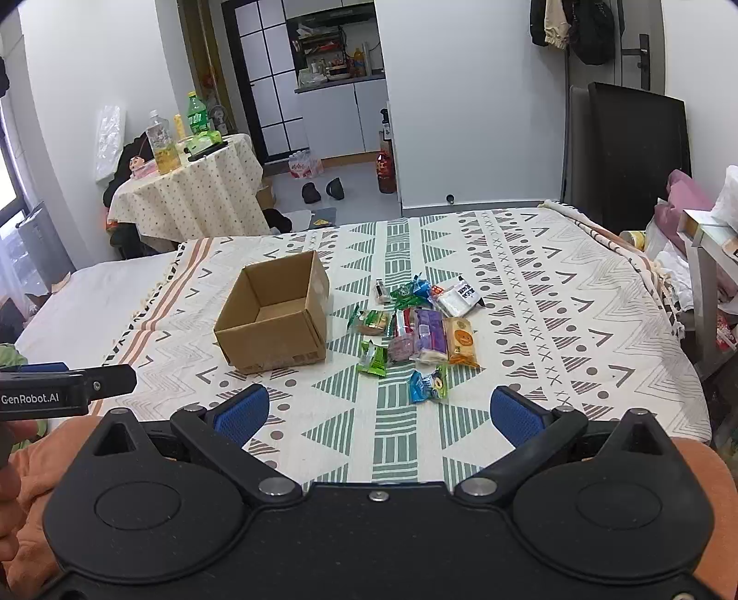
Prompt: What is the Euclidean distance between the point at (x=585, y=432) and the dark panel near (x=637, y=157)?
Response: ~36.1 inches.

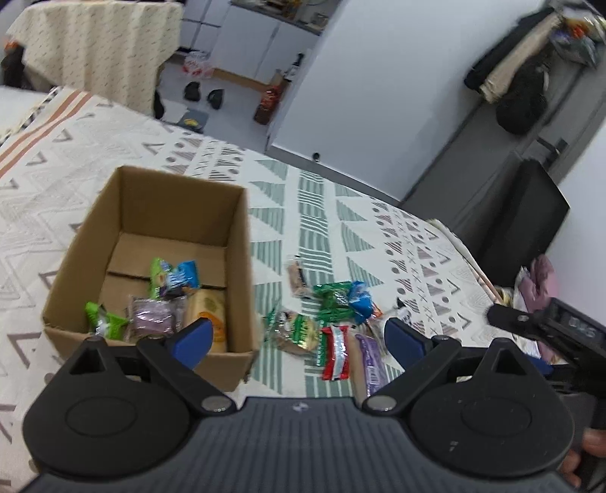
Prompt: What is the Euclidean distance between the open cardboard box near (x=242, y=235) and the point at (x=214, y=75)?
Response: ~101.3 inches.

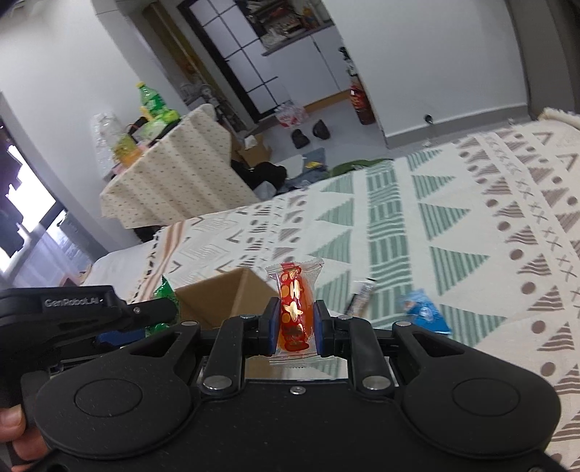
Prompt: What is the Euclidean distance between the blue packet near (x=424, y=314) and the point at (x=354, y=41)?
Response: ~50.4 inches.

